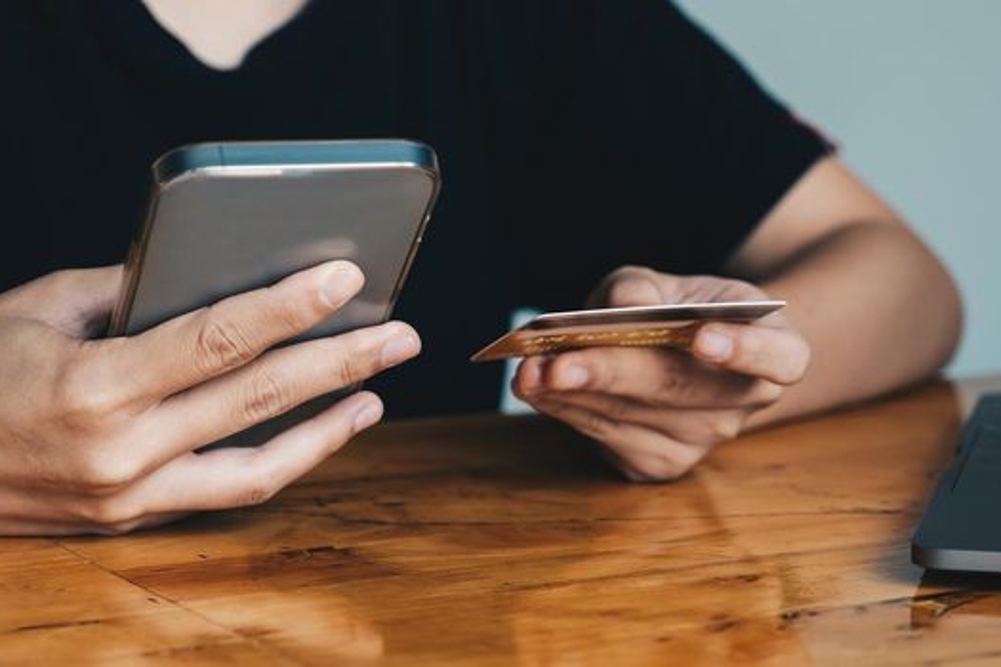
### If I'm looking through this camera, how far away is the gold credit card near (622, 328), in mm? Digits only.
723

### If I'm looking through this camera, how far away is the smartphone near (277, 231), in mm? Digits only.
641

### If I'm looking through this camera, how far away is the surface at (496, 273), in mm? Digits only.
1057

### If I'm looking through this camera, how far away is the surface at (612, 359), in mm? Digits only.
747

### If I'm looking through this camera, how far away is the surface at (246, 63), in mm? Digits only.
944

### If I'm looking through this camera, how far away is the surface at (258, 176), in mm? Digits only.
617

